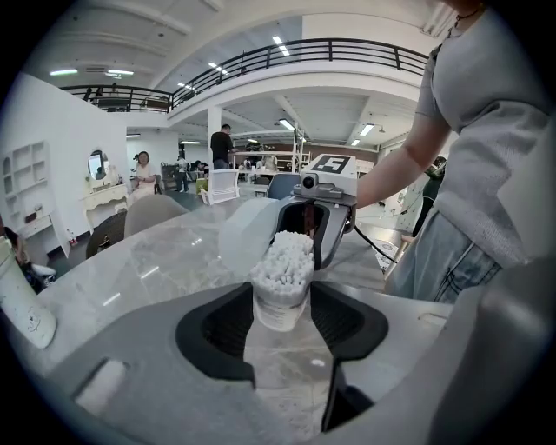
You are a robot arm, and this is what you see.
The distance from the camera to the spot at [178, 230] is 36 cm.
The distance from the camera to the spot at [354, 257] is 30 cm.
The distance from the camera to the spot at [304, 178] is 20 cm.
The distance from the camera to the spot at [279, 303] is 11 cm.
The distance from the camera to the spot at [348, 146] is 503 cm.
